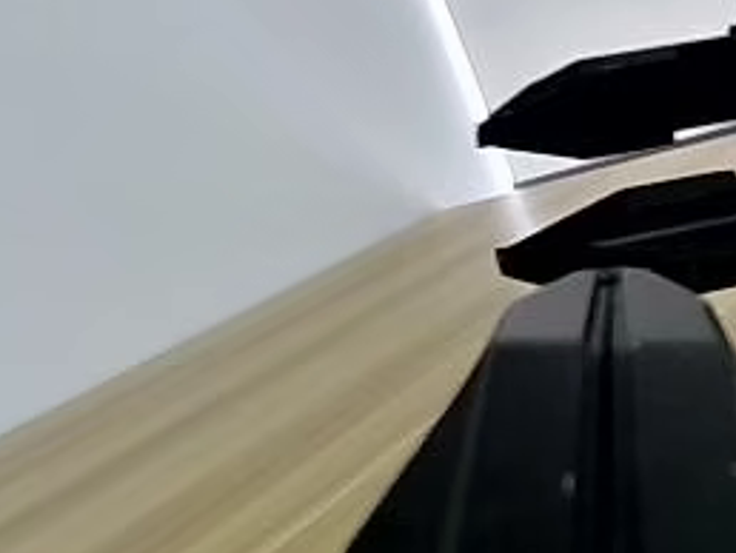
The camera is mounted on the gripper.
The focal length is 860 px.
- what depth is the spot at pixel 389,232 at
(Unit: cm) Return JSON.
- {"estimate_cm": 94.8}
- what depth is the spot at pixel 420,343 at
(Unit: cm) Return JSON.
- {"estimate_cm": 55.9}
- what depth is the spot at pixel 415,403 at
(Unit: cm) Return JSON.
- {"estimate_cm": 47.0}
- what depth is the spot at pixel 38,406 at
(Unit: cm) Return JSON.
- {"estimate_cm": 73.9}
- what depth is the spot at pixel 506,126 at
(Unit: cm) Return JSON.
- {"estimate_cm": 22.5}
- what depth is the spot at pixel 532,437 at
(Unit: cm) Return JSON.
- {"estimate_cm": 6.7}
